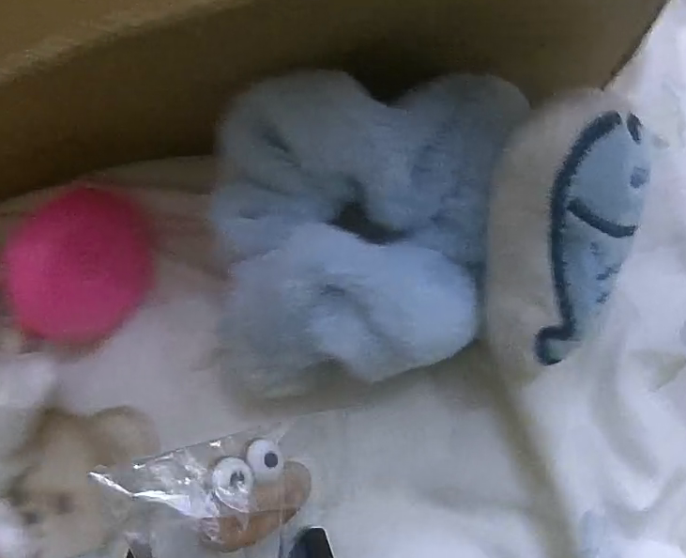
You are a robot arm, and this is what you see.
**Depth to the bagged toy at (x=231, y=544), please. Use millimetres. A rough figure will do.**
91

